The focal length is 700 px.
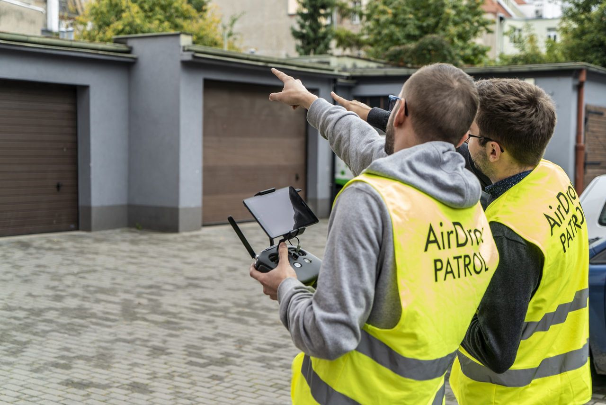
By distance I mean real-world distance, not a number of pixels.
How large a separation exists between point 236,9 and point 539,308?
156ft

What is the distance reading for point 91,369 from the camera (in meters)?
5.82

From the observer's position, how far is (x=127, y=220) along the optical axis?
48.0ft

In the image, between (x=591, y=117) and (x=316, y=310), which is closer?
(x=316, y=310)

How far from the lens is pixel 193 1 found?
140 feet

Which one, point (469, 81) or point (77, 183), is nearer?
point (469, 81)

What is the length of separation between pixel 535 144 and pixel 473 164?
1.37 ft

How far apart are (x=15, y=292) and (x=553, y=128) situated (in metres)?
7.67

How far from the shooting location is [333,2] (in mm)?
41844

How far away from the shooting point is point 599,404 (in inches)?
206

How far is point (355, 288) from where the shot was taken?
175 centimetres

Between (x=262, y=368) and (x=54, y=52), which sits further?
(x=54, y=52)

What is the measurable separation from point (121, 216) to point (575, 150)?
10541 mm

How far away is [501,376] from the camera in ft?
7.87

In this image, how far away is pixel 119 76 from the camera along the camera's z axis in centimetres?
1434

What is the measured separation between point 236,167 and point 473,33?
21149mm

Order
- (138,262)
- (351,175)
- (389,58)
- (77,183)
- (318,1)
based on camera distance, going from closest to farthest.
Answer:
(138,262) < (77,183) < (351,175) < (389,58) < (318,1)

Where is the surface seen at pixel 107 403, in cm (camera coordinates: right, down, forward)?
(-142, 146, 510)

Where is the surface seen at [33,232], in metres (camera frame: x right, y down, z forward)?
(-5.13, 0.57, 13.35)

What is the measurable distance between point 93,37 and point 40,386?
2983 centimetres

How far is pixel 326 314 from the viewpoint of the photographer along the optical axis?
5.78 ft

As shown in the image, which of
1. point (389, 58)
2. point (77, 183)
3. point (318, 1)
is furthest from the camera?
point (318, 1)

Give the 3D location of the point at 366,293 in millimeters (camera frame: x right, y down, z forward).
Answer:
(159, 228, 1763)
